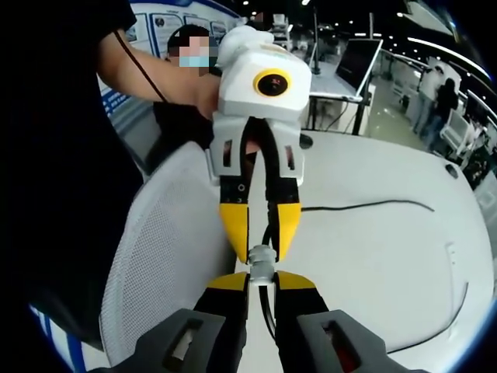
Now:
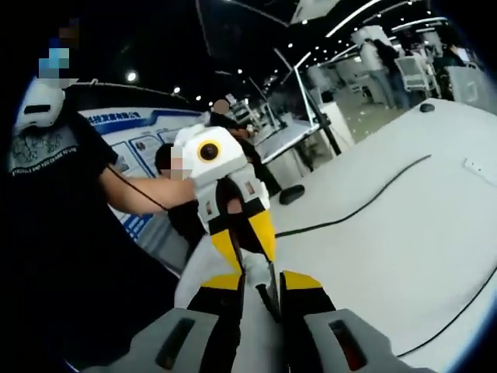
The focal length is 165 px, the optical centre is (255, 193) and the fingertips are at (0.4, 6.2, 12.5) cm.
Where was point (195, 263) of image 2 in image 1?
[168, 170]
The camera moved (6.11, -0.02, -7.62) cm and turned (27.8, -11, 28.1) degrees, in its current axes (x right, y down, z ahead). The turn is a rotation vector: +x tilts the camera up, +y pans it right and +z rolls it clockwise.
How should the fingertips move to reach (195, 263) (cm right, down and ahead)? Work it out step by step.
Same point in image 1: (168, 170)
Lens distortion: too large to triangulate
Depth by eye ≈ 30.7 cm
Right of the camera ≈ -12.7 cm
Down from the camera ≈ 14.7 cm
From the fingertips = (right, down, depth) − fingertips = (-12.7, 14.7, 30.7) − (0.4, 6.2, 12.5) = (-13.1, 8.5, 18.2) cm
Between the fingers? no
